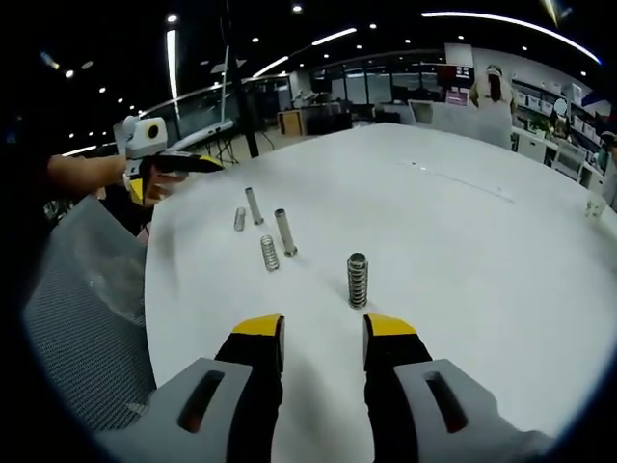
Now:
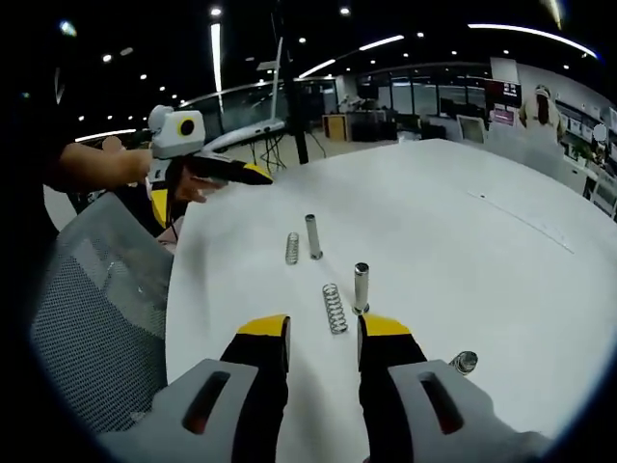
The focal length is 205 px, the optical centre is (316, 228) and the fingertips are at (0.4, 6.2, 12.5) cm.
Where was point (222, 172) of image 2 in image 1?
[183, 166]
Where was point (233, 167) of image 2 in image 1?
[192, 160]
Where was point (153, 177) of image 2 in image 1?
[130, 172]
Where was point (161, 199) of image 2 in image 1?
[139, 188]
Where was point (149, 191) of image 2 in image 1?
[128, 182]
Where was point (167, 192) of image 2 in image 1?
[142, 181]
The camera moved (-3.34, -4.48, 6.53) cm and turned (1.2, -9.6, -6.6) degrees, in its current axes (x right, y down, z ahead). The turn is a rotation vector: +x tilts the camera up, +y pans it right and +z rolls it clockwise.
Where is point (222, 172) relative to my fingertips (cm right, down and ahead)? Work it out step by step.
Match in image 1: (183, 166)
Lens distortion: too large to triangulate
Depth ≈ 26.2 cm
Right of the camera ≈ -13.5 cm
Down from the camera ≈ -8.0 cm
Offset = (right, down, depth) - fingertips = (-13.5, -8.0, 26.2) - (0.4, 6.2, 12.5) = (-13.9, -14.2, 13.7) cm
If I closed now, would that point be between the fingertips? no
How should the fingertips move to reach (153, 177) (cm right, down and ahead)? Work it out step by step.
Match in image 1: (130, 172)
Lens distortion: too large to triangulate
Depth ≈ 17.7 cm
Right of the camera ≈ -19.0 cm
Down from the camera ≈ -5.9 cm
Offset = (right, down, depth) - fingertips = (-19.0, -5.9, 17.7) - (0.4, 6.2, 12.5) = (-19.4, -12.1, 5.2) cm
If I closed now, would that point be between the fingertips? no
